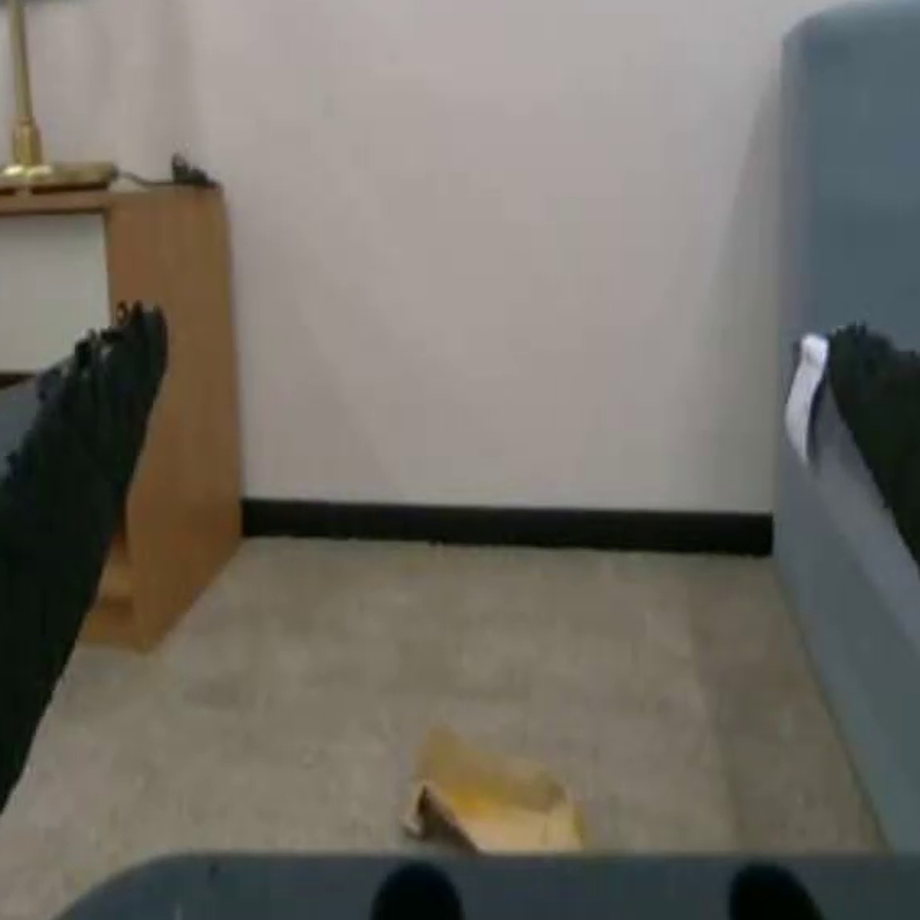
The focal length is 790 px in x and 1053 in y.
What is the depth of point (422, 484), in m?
1.25
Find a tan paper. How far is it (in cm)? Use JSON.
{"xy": [500, 805], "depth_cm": 68.8}
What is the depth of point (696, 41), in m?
1.10
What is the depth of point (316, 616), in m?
1.08
